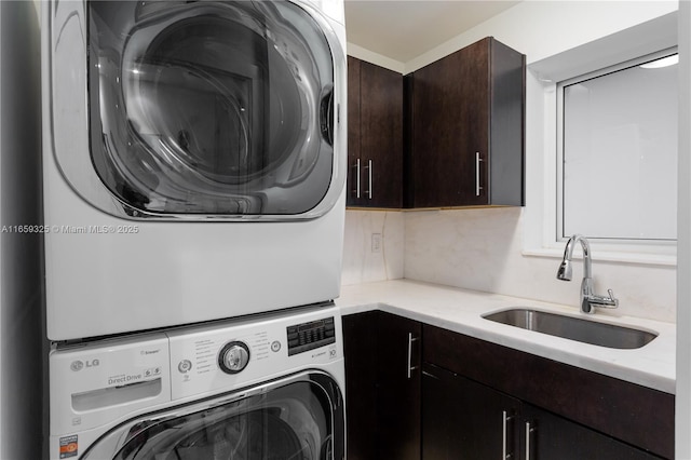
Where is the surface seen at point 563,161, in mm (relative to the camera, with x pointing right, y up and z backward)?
(1083, 341, -1744)

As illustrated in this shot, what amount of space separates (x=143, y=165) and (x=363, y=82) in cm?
125

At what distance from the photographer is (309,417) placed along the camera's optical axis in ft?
3.29

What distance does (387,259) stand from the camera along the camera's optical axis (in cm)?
229

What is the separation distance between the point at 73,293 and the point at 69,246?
94mm

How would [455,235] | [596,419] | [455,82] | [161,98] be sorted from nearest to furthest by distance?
[161,98] → [596,419] → [455,82] → [455,235]

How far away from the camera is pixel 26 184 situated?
2.94 feet

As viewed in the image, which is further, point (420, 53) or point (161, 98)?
point (420, 53)

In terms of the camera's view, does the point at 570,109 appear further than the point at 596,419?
Yes

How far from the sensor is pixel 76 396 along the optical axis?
710 mm

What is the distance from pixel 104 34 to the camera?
73cm

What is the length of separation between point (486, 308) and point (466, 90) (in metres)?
0.99

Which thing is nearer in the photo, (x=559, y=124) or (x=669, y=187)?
(x=669, y=187)

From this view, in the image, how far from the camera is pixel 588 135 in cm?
166

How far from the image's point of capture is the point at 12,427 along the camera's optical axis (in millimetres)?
768

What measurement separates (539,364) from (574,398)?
119 millimetres

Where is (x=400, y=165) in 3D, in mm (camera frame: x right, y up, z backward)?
(299, 353, -1923)

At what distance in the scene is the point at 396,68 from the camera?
2.32 m

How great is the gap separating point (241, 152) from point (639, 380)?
3.79ft

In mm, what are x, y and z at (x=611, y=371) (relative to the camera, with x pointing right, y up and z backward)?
(697, -372, -917)

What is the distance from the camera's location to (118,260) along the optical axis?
747 millimetres

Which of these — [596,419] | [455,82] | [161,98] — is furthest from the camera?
[455,82]

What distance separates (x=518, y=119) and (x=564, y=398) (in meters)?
1.23
